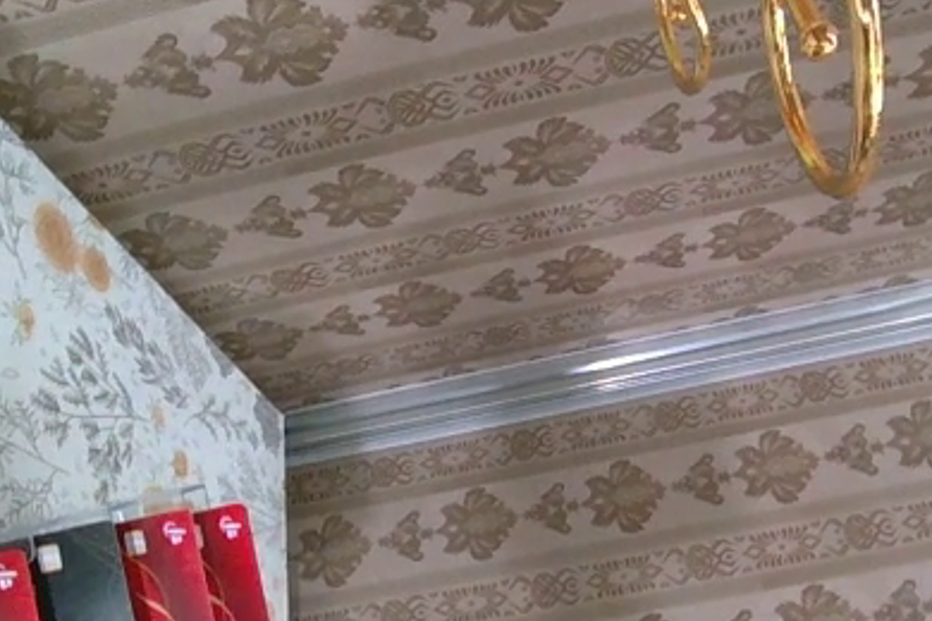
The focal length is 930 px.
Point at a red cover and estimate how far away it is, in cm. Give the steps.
Location: (163, 567)
Opposite edges: (137, 616), (209, 600)
Span in pixels = √((209 - 137)² + (616 - 600)²) = 74 px
True span ≈ 3.2 cm
Depth = focal length · true span / span in pixels = 930 · 3.2 / 74 = 40.2 cm
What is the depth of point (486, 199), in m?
0.66
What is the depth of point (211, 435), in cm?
69.6
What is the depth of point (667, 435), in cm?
84.4
